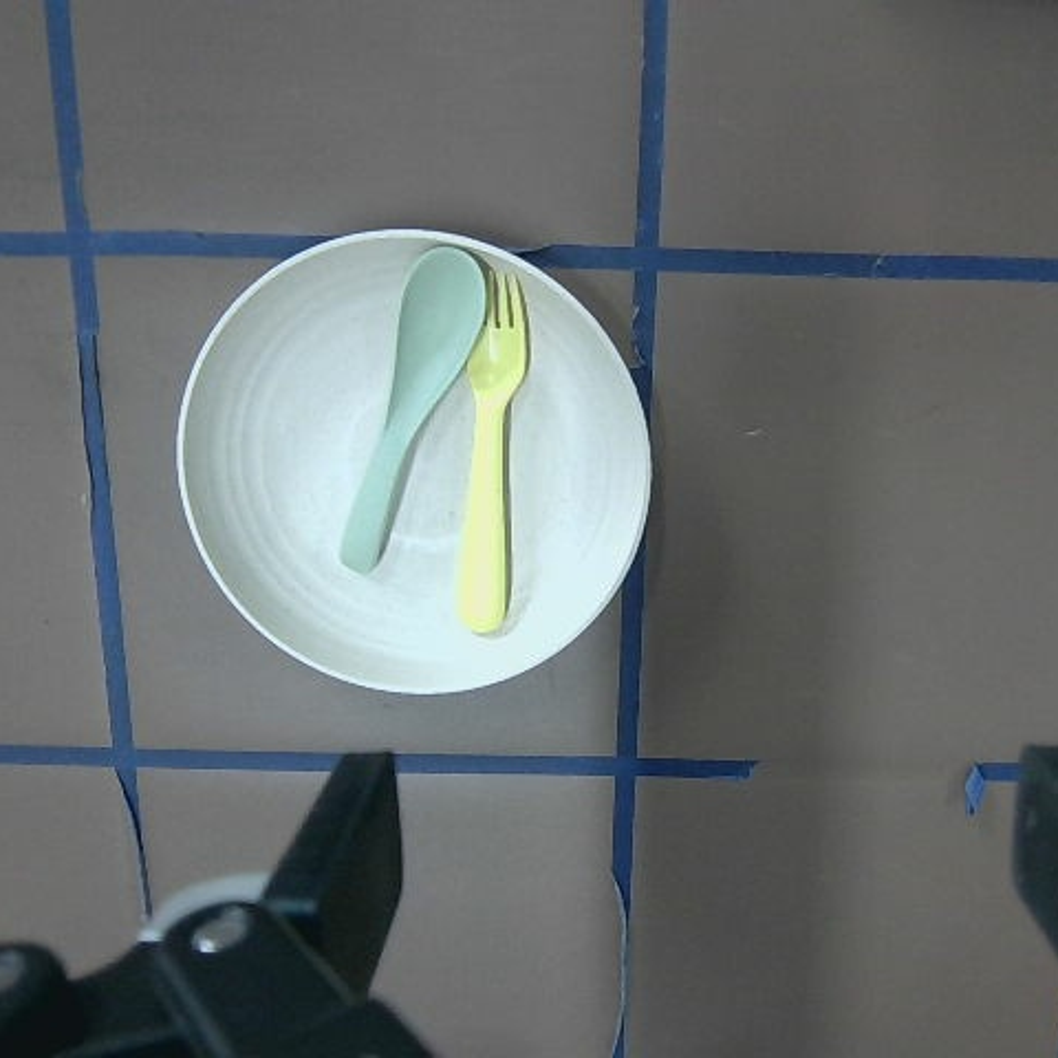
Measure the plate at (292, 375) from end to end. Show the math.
Physical span ≈ 19.9 cm
Opposite edges: (177, 462), (649, 462)
Span in the image = 649 - 177 = 472 px
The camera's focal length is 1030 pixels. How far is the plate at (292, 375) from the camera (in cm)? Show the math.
Distance = focal length · physical span / span in the image = 1030 · 19.9 / 472 = 43.4 cm
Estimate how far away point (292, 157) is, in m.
0.431
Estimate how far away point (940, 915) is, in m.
0.521
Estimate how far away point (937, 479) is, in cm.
46.8
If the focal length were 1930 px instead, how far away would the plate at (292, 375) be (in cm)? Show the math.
Distance = focal length · physical span / span in the image = 1930 · 19.9 / 472 = 81.4 cm
